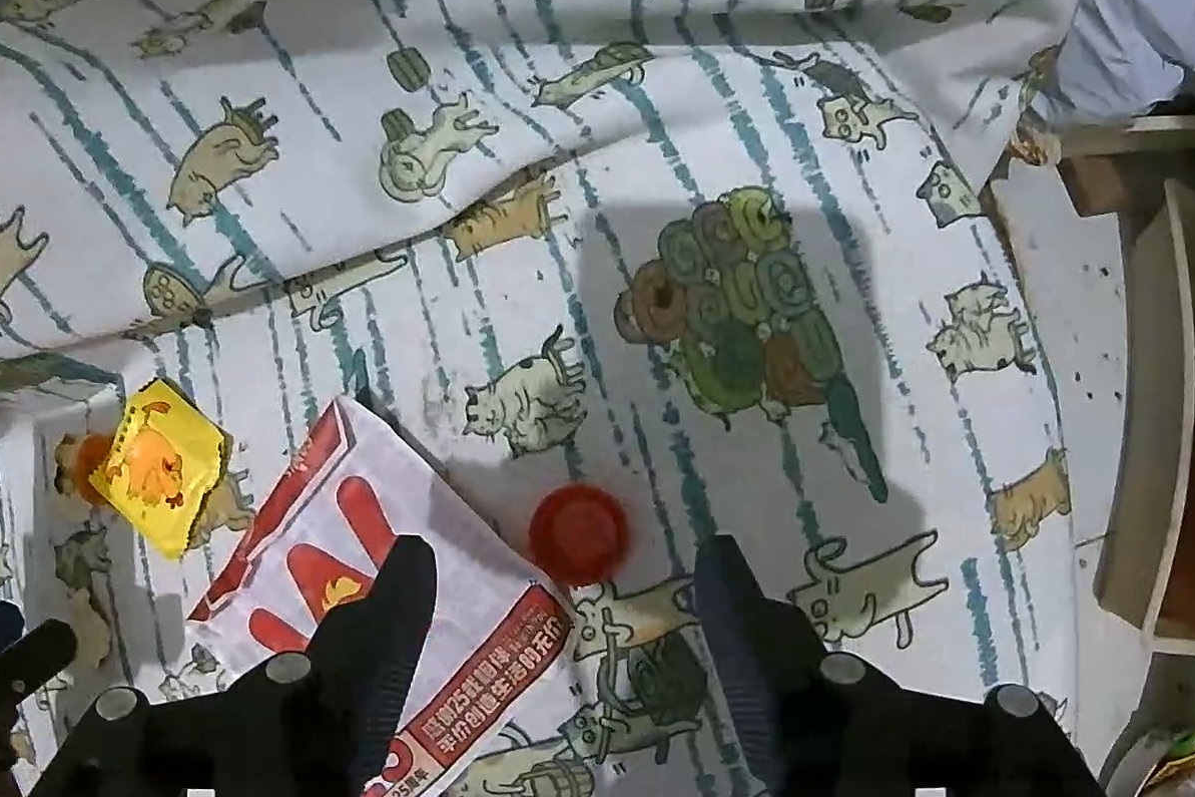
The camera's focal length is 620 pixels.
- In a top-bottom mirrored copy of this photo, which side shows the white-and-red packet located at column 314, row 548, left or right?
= left
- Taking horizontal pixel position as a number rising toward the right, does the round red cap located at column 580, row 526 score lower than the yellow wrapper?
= no
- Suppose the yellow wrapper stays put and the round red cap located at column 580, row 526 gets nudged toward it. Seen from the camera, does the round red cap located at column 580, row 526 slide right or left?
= left
